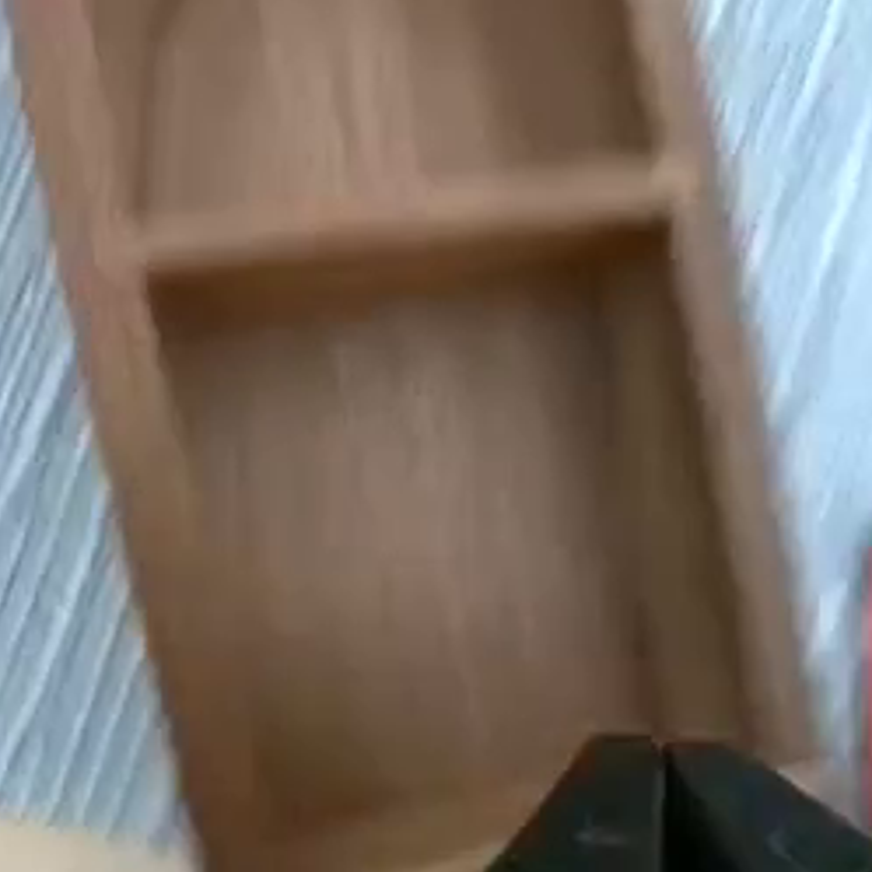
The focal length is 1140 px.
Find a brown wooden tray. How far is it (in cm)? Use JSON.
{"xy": [404, 390], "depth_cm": 17.2}
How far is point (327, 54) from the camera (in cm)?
17.1
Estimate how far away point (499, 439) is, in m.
0.175
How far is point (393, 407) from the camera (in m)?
0.171
